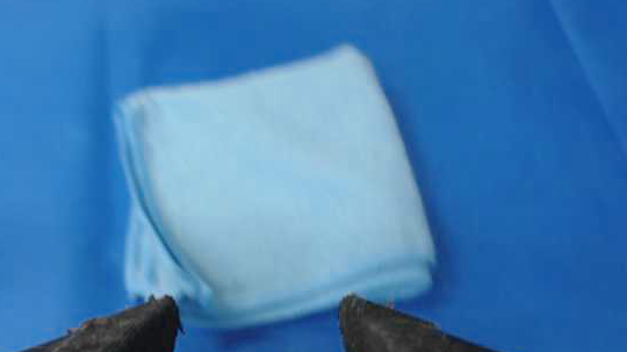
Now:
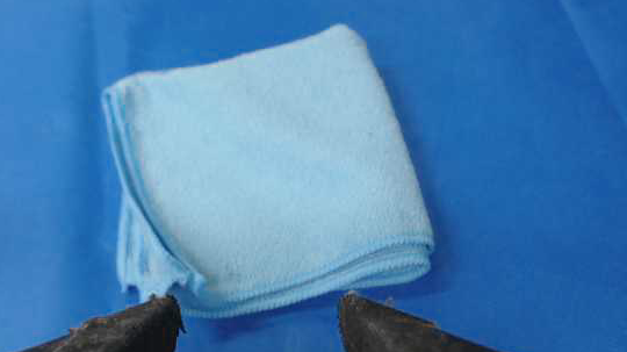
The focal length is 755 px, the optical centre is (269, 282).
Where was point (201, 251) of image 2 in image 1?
[208, 263]
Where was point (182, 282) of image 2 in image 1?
[189, 292]
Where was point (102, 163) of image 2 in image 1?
[114, 176]
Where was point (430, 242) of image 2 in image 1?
[432, 259]
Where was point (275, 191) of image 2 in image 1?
[282, 206]
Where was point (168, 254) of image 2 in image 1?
[176, 264]
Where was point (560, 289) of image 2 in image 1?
[558, 306]
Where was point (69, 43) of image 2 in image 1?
[84, 61]
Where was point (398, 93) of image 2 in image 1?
[403, 114]
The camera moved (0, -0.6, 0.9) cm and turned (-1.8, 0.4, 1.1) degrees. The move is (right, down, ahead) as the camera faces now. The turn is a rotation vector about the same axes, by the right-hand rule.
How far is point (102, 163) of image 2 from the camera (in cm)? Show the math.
Same point in image 1: (114, 176)
Lens distortion: small
Without the rotation = (114, 176) rotated by (1.8, -0.4, -1.1) degrees = (105, 155)
Shift in y = 155 − 163 = -8 px, too small to triangulate
Estimated depth ≈ 41.0 cm
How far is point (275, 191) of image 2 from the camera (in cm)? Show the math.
Same point in image 1: (282, 206)
Lens distortion: small
Without the rotation = (282, 206) rotated by (1.8, -0.4, -1.1) degrees = (275, 182)
Shift in y = 182 − 191 = -9 px, too small to triangulate
Estimated depth ≈ 37.1 cm
